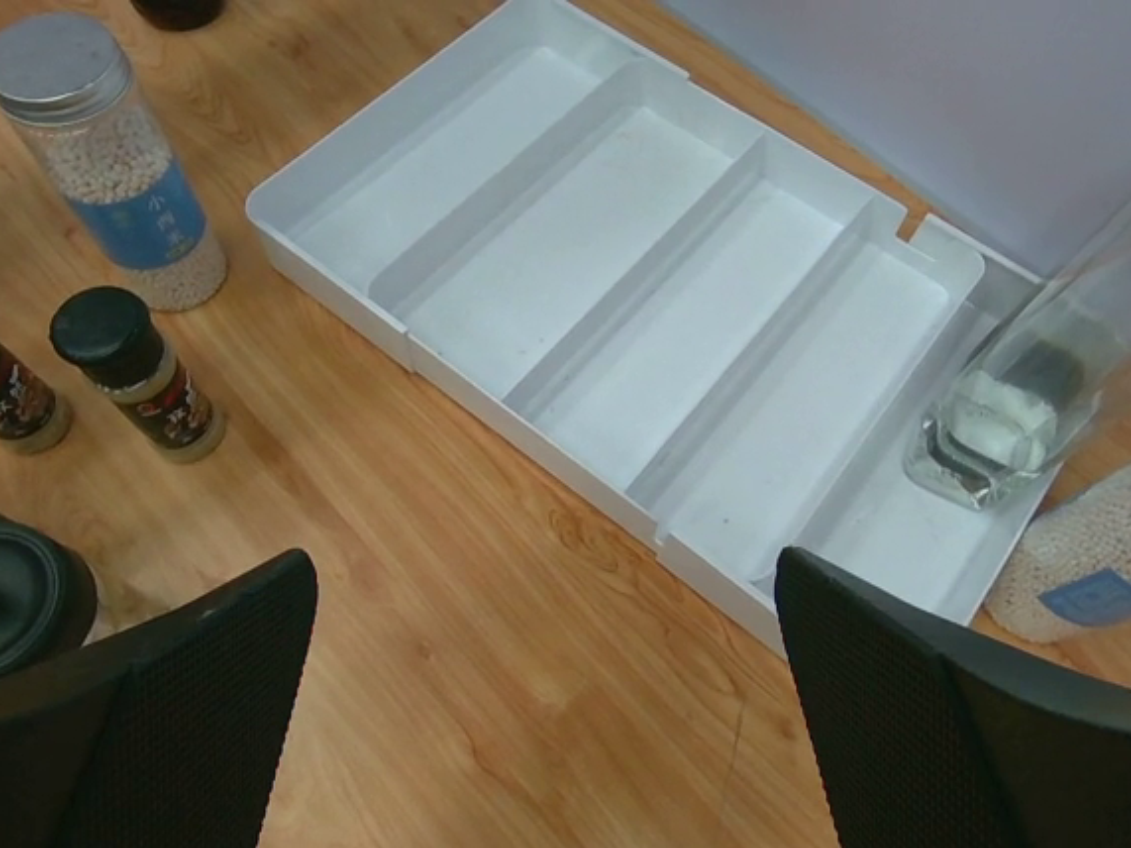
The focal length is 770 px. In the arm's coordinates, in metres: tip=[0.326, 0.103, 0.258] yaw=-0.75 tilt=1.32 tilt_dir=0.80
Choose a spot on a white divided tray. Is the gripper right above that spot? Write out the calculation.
White divided tray: at (672, 302)
Going straight down, the gripper lands at: (514, 739)
Offset right in the picture: about 0.091 m
Offset up in the picture: about 0.253 m
Picture right, in the arm's axes = (cos(yaw), sin(yaw)) = (cos(-0.75), sin(-0.75)) = (0.732, -0.682)
Picture up, in the arm's axes = (-sin(yaw), cos(yaw)) = (0.682, 0.732)
Move = offset right * picture right + offset up * picture up = 0.091 * (0.732, -0.682) + 0.253 * (0.682, 0.732) = (0.239, 0.123) m
Goal = tip + move = (0.326, 0.103) + (0.239, 0.123) = (0.565, 0.226) m
Length of the move = sqrt(0.239^2 + 0.123^2) = 0.269 m
Lined up (within 0.02 m)? 0.269 >= 0.02, so no
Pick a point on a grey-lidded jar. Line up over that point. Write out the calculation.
Grey-lidded jar: at (56, 70)
Going straight down, the gripper lands at: (514, 739)
Offset right in the picture: about -0.207 m
Offset up in the picture: about 0.254 m
Picture right, in the arm's axes = (cos(yaw), sin(yaw)) = (cos(-0.75), sin(-0.75)) = (0.732, -0.682)
Picture up, in the arm's axes = (-sin(yaw), cos(yaw)) = (0.682, 0.732)
Move = offset right * picture right + offset up * picture up = -0.207 * (0.732, -0.682) + 0.254 * (0.682, 0.732) = (0.022, 0.327) m
Goal = tip + move = (0.326, 0.103) + (0.022, 0.327) = (0.348, 0.430) m
Length of the move = sqrt(0.022^2 + 0.327^2) = 0.328 m
Lined up already (within 0.02 m)? 0.328 >= 0.02, so no
